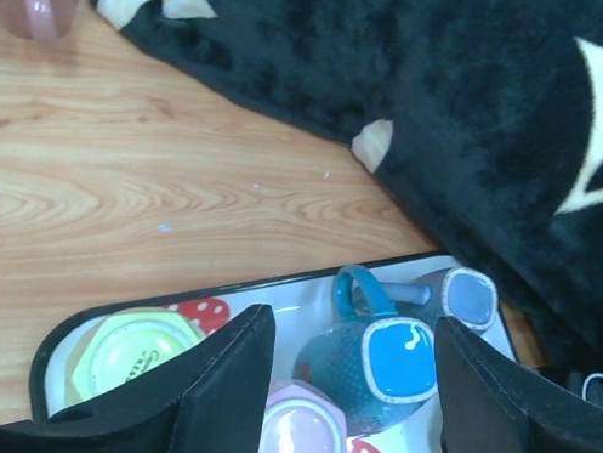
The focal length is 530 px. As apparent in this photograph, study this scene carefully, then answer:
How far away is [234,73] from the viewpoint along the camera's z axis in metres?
0.44

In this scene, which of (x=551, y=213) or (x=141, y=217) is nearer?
(x=551, y=213)

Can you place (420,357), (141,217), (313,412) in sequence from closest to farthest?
(313,412), (420,357), (141,217)

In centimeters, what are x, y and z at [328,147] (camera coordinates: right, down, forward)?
(2.5, -7.0, 47.4)

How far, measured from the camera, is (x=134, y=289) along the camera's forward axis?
38.0 centimetres

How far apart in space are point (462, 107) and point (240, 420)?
0.30 m

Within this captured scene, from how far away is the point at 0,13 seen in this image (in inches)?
16.25

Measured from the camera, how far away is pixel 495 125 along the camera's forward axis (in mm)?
349

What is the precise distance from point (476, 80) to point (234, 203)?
0.671 ft

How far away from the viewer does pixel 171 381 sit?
0.09m

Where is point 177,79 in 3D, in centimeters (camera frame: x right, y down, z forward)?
(-10.2, -12.3, 45.8)

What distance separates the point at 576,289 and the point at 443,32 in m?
0.21

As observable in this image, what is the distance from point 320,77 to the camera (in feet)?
1.38

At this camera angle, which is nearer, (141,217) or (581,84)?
(581,84)

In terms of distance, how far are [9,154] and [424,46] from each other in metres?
0.30

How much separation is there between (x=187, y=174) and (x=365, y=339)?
20.8cm

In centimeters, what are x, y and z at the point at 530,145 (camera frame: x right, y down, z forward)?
(15.5, -5.5, 34.3)

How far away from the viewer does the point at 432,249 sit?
46.0 cm

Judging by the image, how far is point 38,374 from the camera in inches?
13.09

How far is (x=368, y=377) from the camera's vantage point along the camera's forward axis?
0.29 m

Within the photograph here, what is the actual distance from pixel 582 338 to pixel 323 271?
0.694ft

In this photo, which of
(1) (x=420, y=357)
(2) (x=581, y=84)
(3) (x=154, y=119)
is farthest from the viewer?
(3) (x=154, y=119)

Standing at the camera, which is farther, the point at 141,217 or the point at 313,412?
the point at 141,217
